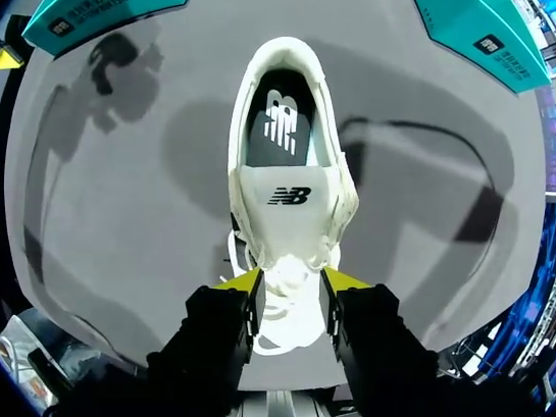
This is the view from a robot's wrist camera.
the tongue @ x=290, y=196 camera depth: 5 inches
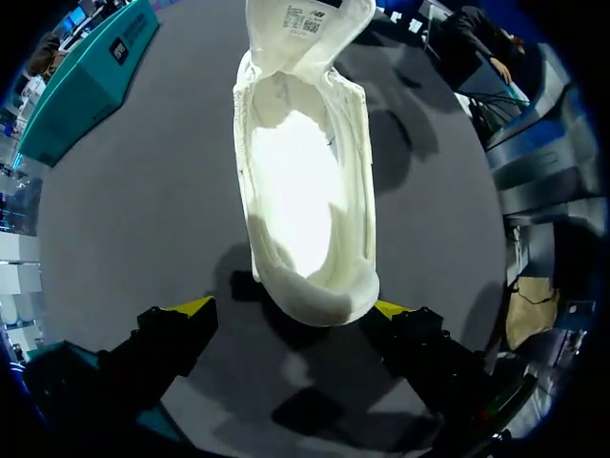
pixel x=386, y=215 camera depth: 8 inches
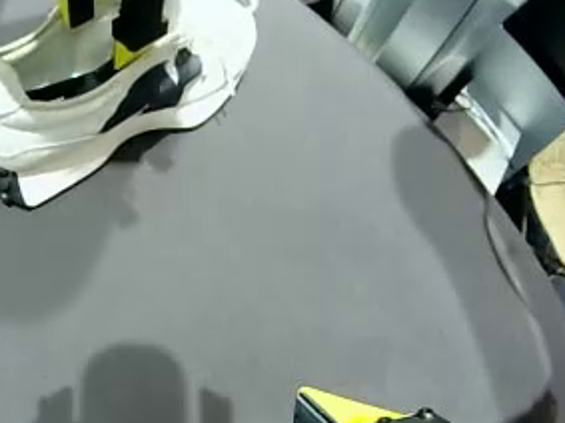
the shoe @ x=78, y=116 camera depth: 10 inches
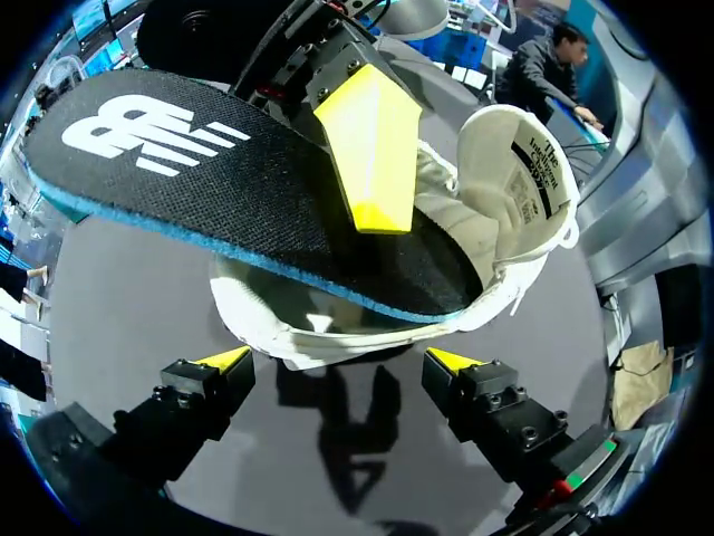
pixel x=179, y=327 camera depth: 7 inches
